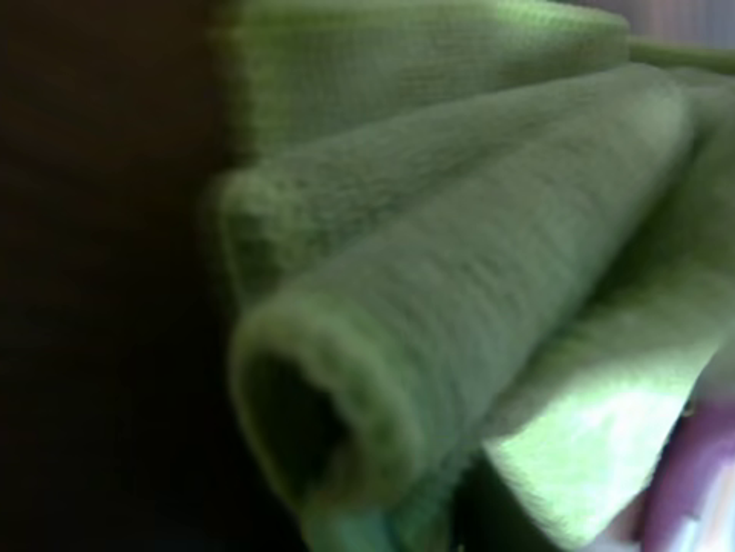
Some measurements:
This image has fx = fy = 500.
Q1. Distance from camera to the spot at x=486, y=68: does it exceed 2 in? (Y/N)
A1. Y.

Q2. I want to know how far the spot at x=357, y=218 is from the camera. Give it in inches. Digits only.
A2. 3.1

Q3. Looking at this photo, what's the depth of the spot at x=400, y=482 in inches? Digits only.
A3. 2.5

